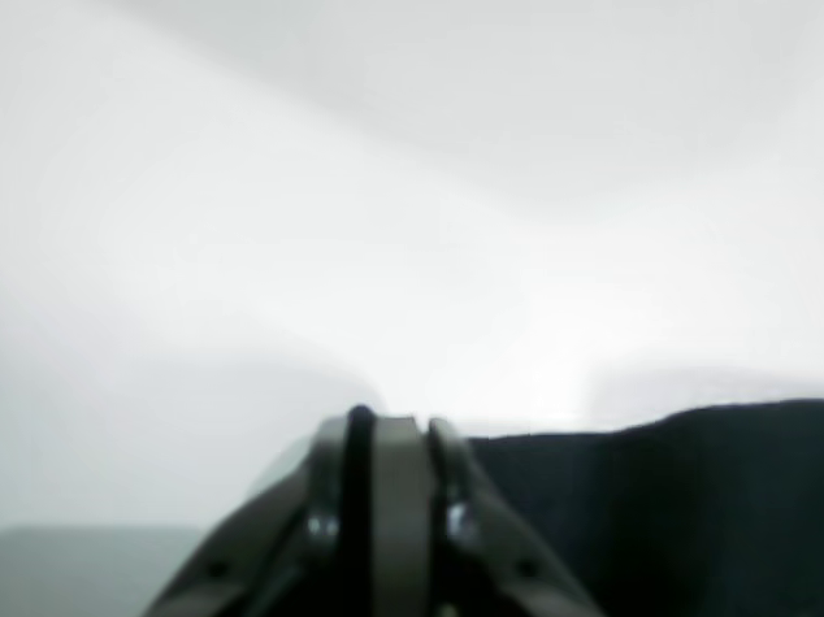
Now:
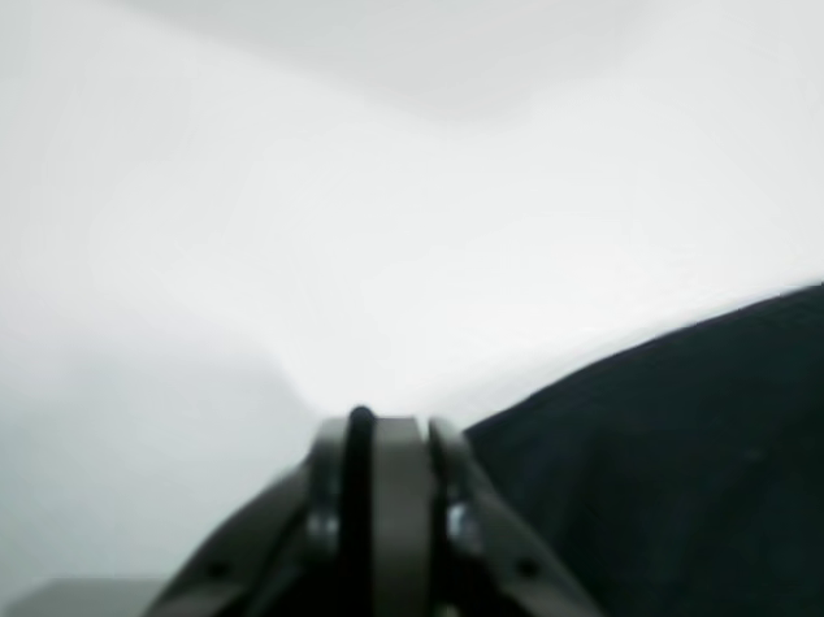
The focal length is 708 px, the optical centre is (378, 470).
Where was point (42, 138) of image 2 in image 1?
[38, 134]
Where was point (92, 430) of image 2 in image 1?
[71, 502]
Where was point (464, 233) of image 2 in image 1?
[548, 308]
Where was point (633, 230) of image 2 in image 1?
[755, 328]
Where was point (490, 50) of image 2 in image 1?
[600, 85]
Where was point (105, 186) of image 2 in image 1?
[112, 202]
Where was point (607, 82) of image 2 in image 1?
[740, 141]
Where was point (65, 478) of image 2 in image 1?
[32, 558]
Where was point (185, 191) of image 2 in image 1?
[209, 219]
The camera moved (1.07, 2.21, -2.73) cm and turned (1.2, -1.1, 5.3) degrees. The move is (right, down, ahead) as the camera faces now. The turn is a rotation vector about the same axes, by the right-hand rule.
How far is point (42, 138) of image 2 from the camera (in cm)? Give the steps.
Match in image 1: (38, 134)
Lens distortion: small
With the camera's turn undone = (38, 134) rotated by (-1.2, 1.1, -5.3) degrees = (29, 186)
Parallax in y = 186 - 138 = 48 px
Pixels from centre = 186 - 470 = -284 px
Depth = (focal length * move down - pixels from centre * move ahead) / parallax = (708 * 2.21 - (-284) * (-2.73)) / 48 = (1564.68 - 775.32) / 48 = 789.36 / 48 = 16.4 cm
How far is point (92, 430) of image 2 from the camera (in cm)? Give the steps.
Match in image 1: (71, 502)
Lens distortion: small
With the camera's turn undone = (71, 502) rotated by (-1.2, 1.1, -5.3) degrees = (91, 544)
Parallax in y = 544 - 430 = 114 px
Pixels from centre = 544 - 470 = 74 px
Depth = (focal length * move down - pixels from centre * move ahead) / parallax = (708 * 2.21 - 74 * (-2.73)) / 114 = (1564.68 - (-202.02)) / 114 = 1766.7 / 114 = 15.5 cm
